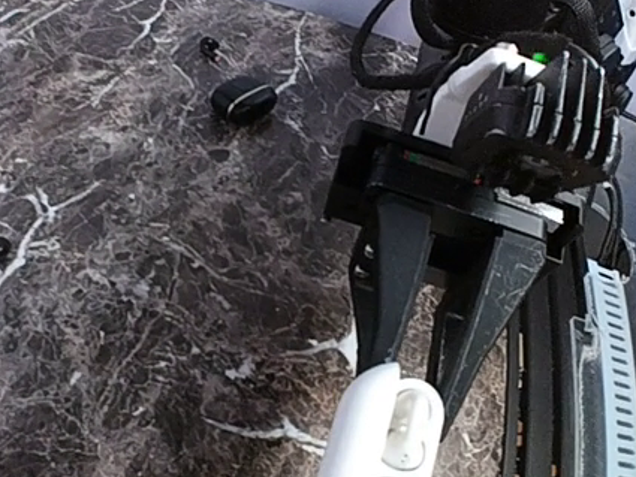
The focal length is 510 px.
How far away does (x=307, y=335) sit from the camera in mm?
310

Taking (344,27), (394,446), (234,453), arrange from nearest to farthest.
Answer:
(394,446), (234,453), (344,27)

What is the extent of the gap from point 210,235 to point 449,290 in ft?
0.593

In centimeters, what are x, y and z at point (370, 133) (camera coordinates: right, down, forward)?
(2.0, -3.9, 18.7)

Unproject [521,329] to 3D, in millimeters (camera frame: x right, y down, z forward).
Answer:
(153, 67, 361)

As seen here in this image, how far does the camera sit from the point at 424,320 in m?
0.339

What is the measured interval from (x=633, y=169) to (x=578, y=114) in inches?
21.78

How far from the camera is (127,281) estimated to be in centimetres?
30.0

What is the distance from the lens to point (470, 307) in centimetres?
17.5

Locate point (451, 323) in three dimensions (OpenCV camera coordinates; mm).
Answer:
(52, 33, 194)

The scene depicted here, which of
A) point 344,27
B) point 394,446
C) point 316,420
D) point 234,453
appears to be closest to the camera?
point 394,446

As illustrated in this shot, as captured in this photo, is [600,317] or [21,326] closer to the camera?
[21,326]

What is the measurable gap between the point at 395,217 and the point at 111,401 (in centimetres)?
18.4

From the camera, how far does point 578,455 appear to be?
29.7 cm

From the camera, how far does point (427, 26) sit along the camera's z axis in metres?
0.213

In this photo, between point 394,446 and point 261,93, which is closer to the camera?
point 394,446

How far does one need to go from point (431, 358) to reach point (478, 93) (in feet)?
0.366

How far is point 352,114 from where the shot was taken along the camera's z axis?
461 millimetres

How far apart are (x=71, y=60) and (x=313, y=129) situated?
237 mm

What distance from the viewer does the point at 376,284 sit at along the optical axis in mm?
174

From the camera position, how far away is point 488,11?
18.4cm

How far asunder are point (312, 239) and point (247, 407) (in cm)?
13.0
